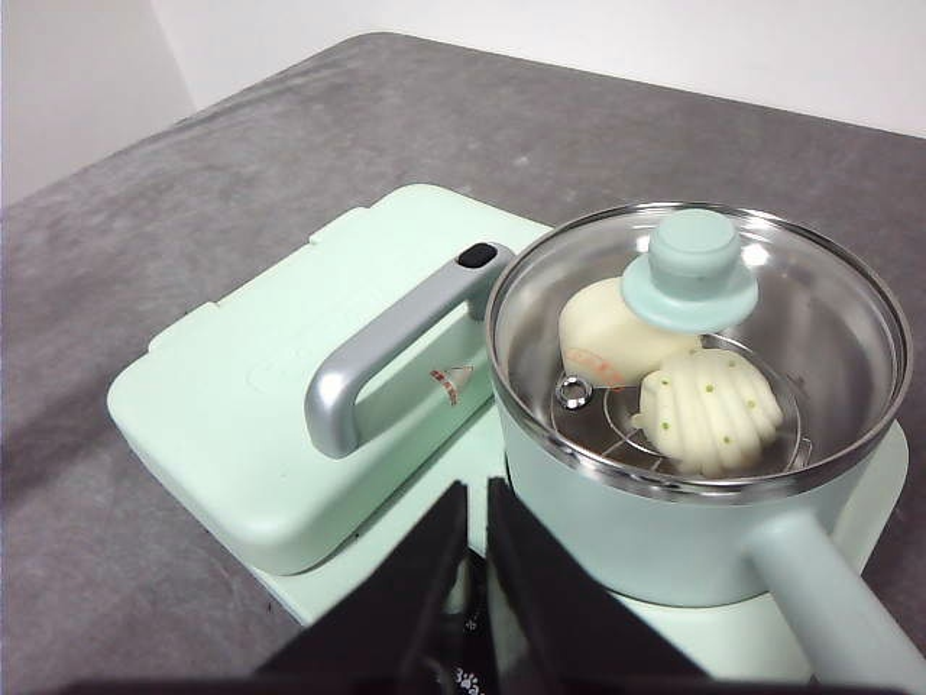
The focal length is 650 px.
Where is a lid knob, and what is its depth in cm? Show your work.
Location: (692, 285)
Edge pixels: (624, 299), (739, 255)
Size in pixels = √((739 − 624)² + (299 − 255)²) = 123 px
Physical size ≈ 4.2 cm
Distance = focal length × physical size ÷ size in pixels = 650 × 4.2 ÷ 123 = 22.2 cm
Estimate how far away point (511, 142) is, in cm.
68.5
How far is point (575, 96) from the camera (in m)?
0.745
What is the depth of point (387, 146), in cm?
70.7
